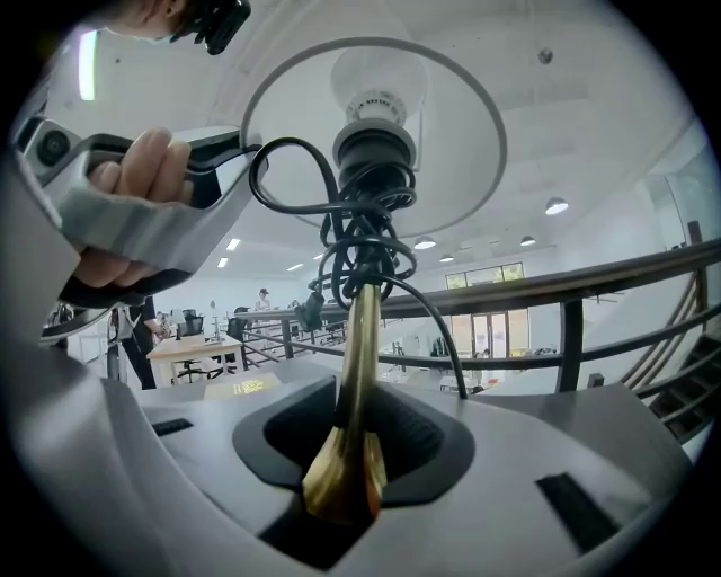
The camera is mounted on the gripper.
Q1. Would you say pixel (398, 313) or pixel (272, 382) is farther from the camera?
A1. pixel (398, 313)

Q2. Let me check the distance from pixel (505, 367) to pixel (272, 382).
A2. 0.676 m

Q3. What depth does the camera see pixel (233, 389) at?
A3. 0.383 m

Q4. Pixel (293, 374) vs pixel (456, 309): is the first one nearer the camera?
A4. no

Q5. What's the distance between pixel (398, 313) and pixel (233, 389)?
A5. 0.571 m

Q6. Which is closest to the camera between pixel (505, 367) and pixel (290, 312)?
A6. pixel (505, 367)

